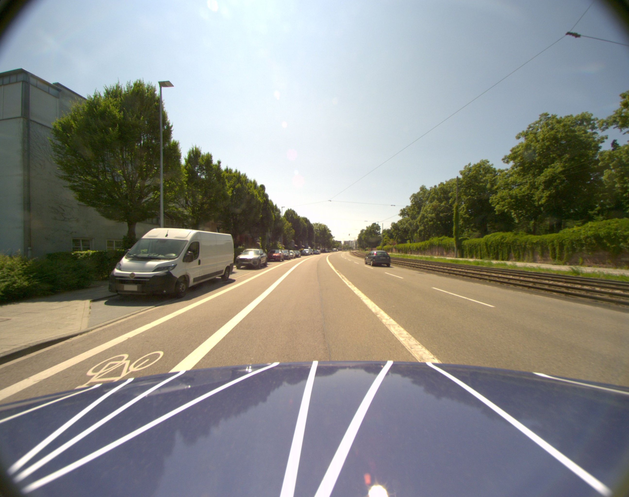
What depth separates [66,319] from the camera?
5.34 metres

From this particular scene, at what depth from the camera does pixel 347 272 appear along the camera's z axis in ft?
43.5

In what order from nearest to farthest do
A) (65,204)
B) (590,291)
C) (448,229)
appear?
1. (590,291)
2. (65,204)
3. (448,229)

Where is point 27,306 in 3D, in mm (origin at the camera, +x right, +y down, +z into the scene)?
(-8189, 1576, 6278)

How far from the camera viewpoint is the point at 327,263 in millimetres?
20667

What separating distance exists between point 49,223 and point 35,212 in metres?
0.76

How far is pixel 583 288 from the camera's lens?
332 inches

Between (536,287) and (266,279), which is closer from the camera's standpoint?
(536,287)

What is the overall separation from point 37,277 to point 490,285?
52.4 ft

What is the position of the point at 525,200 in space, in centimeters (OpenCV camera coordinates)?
(2275, -547, 2391)

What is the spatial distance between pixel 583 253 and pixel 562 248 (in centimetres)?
166

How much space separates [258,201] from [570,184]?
32.2 m

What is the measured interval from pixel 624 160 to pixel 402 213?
187 ft

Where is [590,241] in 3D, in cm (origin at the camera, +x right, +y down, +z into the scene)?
(1976, -70, 1589)

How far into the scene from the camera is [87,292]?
824 centimetres

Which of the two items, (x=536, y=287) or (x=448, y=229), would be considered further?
(x=448, y=229)

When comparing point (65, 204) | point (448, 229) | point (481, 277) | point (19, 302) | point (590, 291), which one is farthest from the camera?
point (448, 229)

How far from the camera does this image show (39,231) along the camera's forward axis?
12289 millimetres

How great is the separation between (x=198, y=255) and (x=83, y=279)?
413cm

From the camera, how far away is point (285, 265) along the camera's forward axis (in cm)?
2255

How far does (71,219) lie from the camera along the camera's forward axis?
1372cm

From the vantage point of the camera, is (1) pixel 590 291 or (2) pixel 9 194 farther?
(2) pixel 9 194

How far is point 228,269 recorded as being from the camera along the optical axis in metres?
11.9
